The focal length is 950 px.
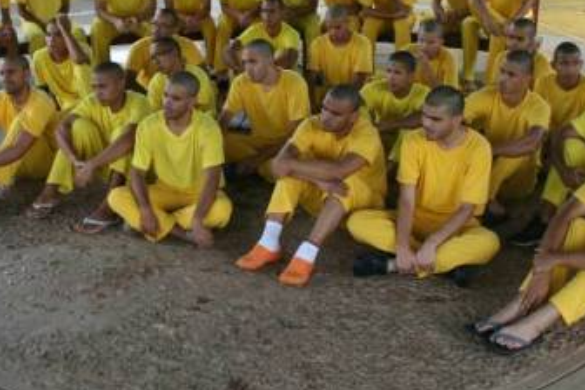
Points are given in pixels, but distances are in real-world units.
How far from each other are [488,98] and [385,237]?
1.44m

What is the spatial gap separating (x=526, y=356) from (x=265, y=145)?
8.79 ft

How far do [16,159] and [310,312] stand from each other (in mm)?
2460

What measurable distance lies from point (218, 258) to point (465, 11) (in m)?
5.07

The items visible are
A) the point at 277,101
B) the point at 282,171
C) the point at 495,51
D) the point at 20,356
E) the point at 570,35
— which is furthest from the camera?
the point at 570,35

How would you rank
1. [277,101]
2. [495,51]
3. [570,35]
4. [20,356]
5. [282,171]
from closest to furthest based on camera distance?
[20,356]
[282,171]
[277,101]
[495,51]
[570,35]

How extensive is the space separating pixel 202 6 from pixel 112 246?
4.23m

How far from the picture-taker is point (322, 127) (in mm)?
5545

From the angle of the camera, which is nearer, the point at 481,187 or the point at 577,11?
the point at 481,187

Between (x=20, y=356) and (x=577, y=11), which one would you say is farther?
(x=577, y=11)

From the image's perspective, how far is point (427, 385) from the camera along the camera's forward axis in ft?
14.1

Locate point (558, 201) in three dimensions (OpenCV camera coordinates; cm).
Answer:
(163, 3, 593)

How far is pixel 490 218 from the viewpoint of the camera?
20.2 feet

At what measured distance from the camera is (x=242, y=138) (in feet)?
21.7

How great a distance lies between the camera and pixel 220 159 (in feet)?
18.3

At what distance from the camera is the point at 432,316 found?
4886 mm

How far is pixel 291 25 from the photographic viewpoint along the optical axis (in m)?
9.16

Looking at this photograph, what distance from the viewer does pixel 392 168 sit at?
6.47 m

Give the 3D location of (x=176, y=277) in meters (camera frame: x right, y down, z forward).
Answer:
(-0.63, 0.45, 5.14)

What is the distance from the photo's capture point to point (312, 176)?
539cm

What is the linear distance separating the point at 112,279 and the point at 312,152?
1.41 m

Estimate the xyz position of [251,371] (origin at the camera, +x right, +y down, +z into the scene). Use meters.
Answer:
(-0.19, 0.80, 4.35)
